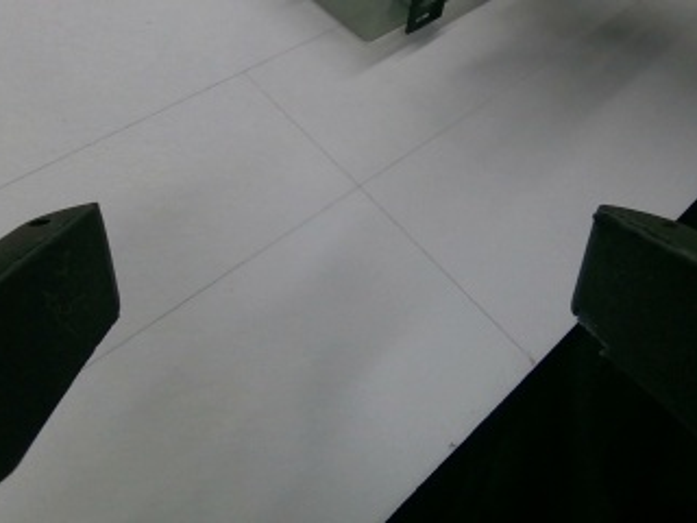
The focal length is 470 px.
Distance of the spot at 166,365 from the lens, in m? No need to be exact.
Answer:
It's roughly 0.17 m from the lens.
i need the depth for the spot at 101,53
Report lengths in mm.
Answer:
Approximately 236 mm.
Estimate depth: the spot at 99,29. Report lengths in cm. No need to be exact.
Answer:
Somewhere near 24 cm.
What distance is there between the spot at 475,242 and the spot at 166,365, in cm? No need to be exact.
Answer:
About 14 cm, straight-line.
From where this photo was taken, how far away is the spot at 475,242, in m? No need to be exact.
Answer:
0.22 m, roughly.
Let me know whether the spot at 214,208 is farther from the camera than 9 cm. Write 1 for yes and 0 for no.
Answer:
1
